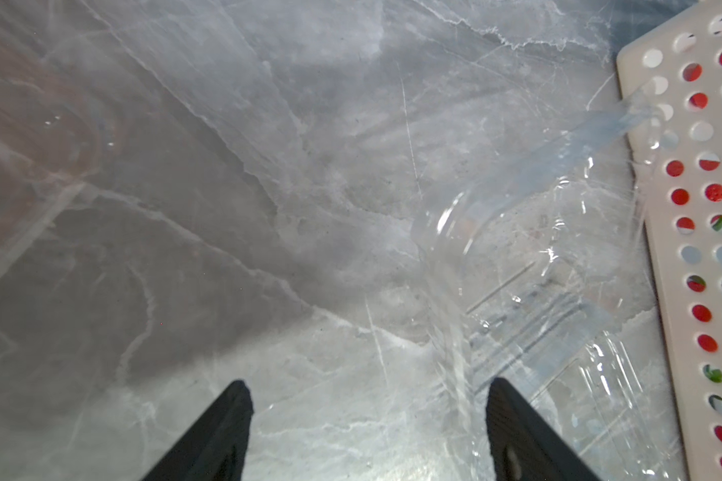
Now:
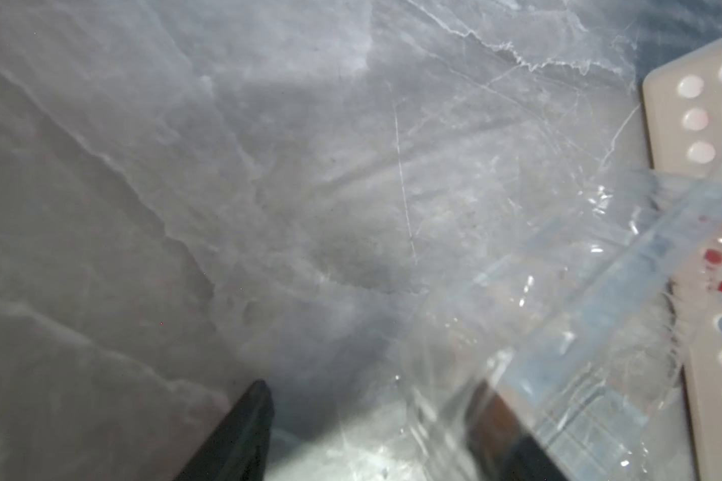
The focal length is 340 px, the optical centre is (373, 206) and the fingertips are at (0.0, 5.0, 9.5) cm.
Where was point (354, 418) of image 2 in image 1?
[377, 306]
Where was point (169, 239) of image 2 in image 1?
[246, 174]
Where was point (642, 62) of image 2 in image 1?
[616, 39]
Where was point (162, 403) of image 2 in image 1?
[246, 283]
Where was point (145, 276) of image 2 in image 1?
[232, 198]
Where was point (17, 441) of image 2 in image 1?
[161, 298]
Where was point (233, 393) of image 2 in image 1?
[292, 281]
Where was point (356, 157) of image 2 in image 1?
[374, 118]
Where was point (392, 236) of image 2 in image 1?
[402, 177]
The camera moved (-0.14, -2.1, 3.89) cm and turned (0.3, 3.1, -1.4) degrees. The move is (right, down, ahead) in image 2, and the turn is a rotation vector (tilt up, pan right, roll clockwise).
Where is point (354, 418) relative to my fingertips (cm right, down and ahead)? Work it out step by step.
In image 1: (377, 306)
Lens distortion: small
Corrected for the turn = (377, 306) rotated by (-0.3, -3.1, 1.4) degrees = (356, 308)
Parallax in y = 308 − 418 = -110 px
Pixels from centre = 308 − 206 = 102 px
Depth = (focal length × move down − pixels from centre × move ahead) / parallax = (340 × (-2.1) − 102 × 3.89) / (-110) = (-714 − 396.78) / (-110) = -1110.78 / (-110) = 10.1 cm
Right of the camera ≈ -0.6 cm
Down from the camera ≈ 5.9 cm
Offset = (right, down, depth) − fingertips = (-0.6, 5.9, 10.1) − (0.0, 5.0, 9.5) = (-0.6, 0.9, 0.6) cm
Is that point where the fingertips would close? maybe
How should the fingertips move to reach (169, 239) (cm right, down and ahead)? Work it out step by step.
In image 1: (246, 174)
Lens distortion: small
Corrected for the turn = (246, 174) rotated by (-0.3, -3.1, 1.4) degrees = (225, 172)
Parallax in y = 172 − 239 = -67 px
Pixels from centre = 172 − 206 = -34 px
Depth = (focal length × move down − pixels from centre × move ahead) / parallax = (340 × (-2.1) − (-34) × 3.89) / (-67) = (-714 − (-132.26)) / (-67) = -581.74 / (-67) = 8.7 cm
Right of the camera = (x − centre x) × depth / focal length = (169 − 373) × 8.7 / 340 = -5.2 cm
Down from the camera = (y − centre y) × depth / focal length = (239 − 206) × 8.7 / 340 = 0.8 cm
Offset = (right, down, depth) − fingertips = (-5.2, 0.8, 8.7) − (0.0, 5.0, 9.5) = (-5.2, -4.2, -0.8) cm
Is that point where the fingertips would close? no
